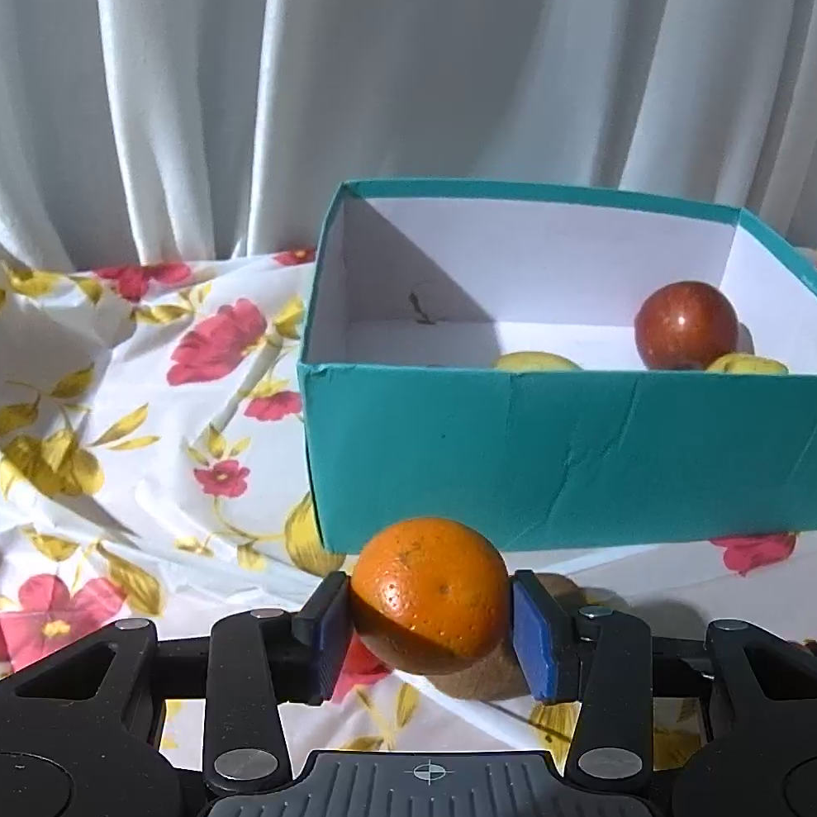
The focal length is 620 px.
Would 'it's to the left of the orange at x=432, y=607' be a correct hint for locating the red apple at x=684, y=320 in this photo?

no

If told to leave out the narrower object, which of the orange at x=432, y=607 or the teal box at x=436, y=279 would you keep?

the teal box

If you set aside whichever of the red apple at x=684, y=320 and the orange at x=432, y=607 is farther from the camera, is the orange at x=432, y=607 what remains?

yes

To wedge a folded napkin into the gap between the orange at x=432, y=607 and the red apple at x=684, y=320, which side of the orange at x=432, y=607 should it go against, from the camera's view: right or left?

right

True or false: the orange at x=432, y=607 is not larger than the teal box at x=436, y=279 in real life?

true

